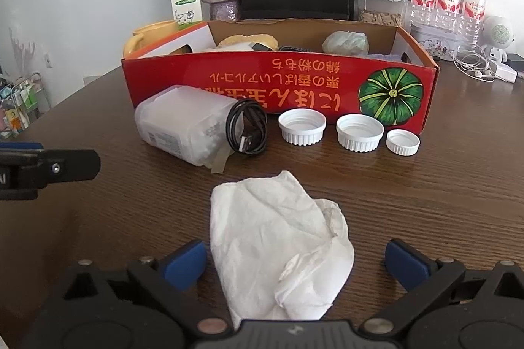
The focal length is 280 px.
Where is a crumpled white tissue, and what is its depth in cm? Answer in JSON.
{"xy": [272, 229], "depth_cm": 15.6}
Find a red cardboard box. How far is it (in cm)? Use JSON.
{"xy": [280, 80], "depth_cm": 24.3}
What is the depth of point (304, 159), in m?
0.224
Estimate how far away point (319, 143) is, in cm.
24.3
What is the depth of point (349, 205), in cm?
18.6
